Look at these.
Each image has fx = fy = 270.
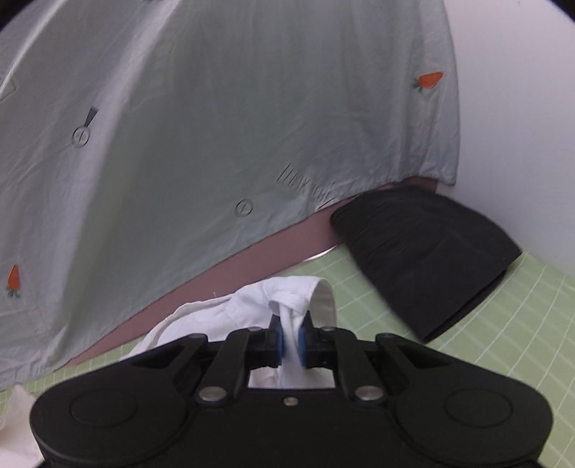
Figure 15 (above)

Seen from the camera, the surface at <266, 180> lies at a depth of 41.9cm.
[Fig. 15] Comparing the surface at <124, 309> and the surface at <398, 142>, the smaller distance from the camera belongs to the surface at <124, 309>.
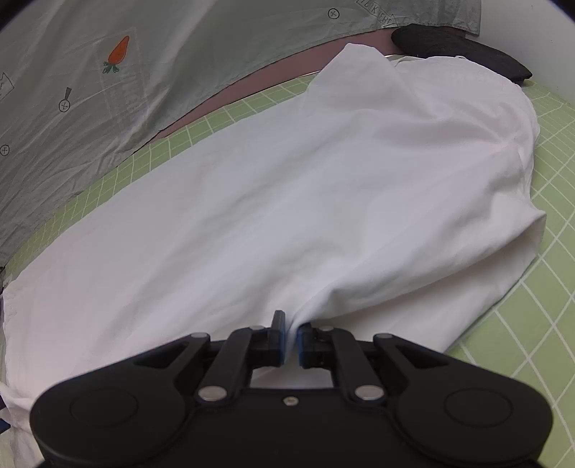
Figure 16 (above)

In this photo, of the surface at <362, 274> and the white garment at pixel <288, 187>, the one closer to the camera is the surface at <362, 274>.
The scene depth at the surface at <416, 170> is 18.5cm.
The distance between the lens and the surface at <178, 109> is 41.6cm.
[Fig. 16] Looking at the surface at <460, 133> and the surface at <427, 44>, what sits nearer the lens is the surface at <460, 133>.
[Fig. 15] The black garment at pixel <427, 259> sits 35.3cm from the camera.
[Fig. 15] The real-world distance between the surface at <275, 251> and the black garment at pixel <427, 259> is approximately 25.0cm.
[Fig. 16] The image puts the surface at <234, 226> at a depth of 19.9cm.
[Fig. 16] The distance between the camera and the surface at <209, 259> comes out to 18.4cm.
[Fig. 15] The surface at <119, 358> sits 34.9cm from the camera.
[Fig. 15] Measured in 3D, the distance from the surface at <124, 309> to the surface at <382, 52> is 62.9cm.
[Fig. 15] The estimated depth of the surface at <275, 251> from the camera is 46.3cm.
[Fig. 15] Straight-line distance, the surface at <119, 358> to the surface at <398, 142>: 63.9cm.
